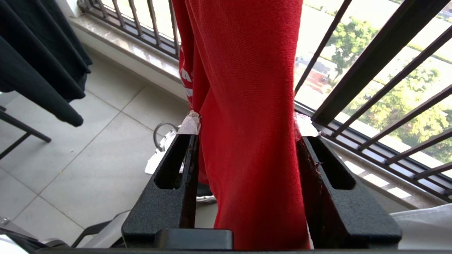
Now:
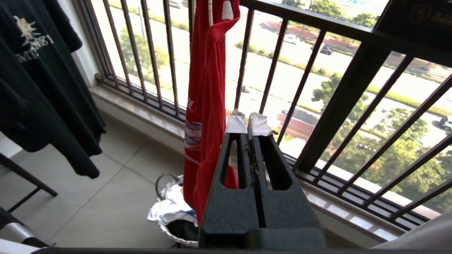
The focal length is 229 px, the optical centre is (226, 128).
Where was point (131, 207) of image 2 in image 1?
[129, 155]
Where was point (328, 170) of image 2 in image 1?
[350, 125]
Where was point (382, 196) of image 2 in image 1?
[410, 156]
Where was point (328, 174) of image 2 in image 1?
[349, 129]
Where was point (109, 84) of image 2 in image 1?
[96, 14]
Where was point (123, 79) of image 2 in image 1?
[112, 9]
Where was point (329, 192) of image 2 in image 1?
[348, 148]
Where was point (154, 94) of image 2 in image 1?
[150, 28]
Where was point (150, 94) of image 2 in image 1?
[145, 28]
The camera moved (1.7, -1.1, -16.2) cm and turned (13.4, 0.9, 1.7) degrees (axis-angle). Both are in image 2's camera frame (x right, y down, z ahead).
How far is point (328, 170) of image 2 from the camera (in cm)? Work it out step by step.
Match in image 1: (350, 125)
Lens distortion: small
Corrected for the turn = (350, 125) rotated by (-13.4, -0.9, -1.7) degrees = (349, 175)
Disparity in x = 349 - 328 = 21 px
Pixels from centre = 349 - 226 = 123 px
Depth = (focal length · move right - pixels from centre · move ahead) / disparity = (229 · 1.7 - 123 · (-16.2)) / 21 = (389.3 - (-1992.6)) / 21 = 2381.9 / 21 = 113.4 cm
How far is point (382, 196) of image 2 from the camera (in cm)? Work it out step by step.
Match in image 1: (410, 156)
Lens distortion: small
Corrected for the turn = (410, 156) rotated by (-13.4, -0.9, -1.7) degrees = (416, 206)
Disparity in x = 416 - 382 = 34 px
Pixels from centre = 416 - 226 = 190 px
Depth = (focal length · move right - pixels from centre · move ahead) / disparity = (229 · 1.7 - 190 · (-16.2)) / 34 = (389.3 - (-3078)) / 34 = 3467.3 / 34 = 102.0 cm
